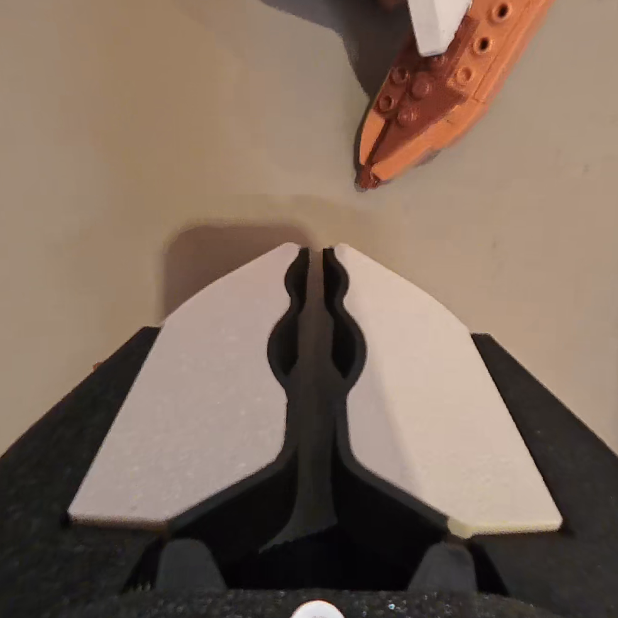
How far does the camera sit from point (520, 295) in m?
0.16

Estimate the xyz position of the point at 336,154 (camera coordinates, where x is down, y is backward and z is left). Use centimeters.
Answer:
(-5.1, -16.4, -0.9)

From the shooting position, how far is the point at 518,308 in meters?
0.16

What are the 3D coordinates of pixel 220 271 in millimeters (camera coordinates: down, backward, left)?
(-12, -158, 27)

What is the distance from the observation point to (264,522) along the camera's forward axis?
0.245 ft

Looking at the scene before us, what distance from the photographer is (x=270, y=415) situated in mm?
79

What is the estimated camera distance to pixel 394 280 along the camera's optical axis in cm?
11.0

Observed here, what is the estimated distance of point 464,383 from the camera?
8.6 cm

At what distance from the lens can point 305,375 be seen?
0.15 metres

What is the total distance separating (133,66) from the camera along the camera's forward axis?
16.8 cm

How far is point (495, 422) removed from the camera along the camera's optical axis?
0.08 meters

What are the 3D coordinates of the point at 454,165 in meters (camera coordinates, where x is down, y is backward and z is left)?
(-0.048, -0.163, -0.048)
